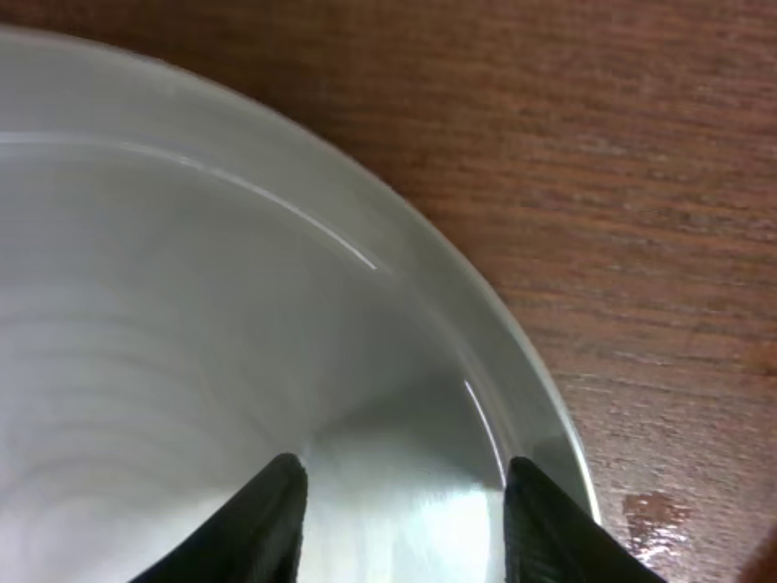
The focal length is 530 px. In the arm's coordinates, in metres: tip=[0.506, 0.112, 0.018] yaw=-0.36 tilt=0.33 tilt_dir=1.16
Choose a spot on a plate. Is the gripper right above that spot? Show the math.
Plate: at (183, 306)
Spot straight below the gripper: (398, 445)
Error right in the picture ~ -0.044 m
Error up in the picture ~ 0.029 m
Picture right, in the arm's axes = (cos(yaw), sin(yaw)) = (cos(-0.36), sin(-0.36)) = (0.936, -0.352)
Picture up, in the arm's axes = (-sin(yaw), cos(yaw)) = (0.352, 0.936)
Move = error right * picture right + error up * picture up = -0.044 * (0.936, -0.352) + 0.029 * (0.352, 0.936) = (-0.031, 0.043) m
Target = tip + move = (0.506, 0.112) + (-0.031, 0.043) = (0.475, 0.155) m
Distance to move = sqrt((-0.031)**2 + 0.043**2) = 0.053 m
Lined up (within 0.02 m)? 0.053 >= 0.02, so no
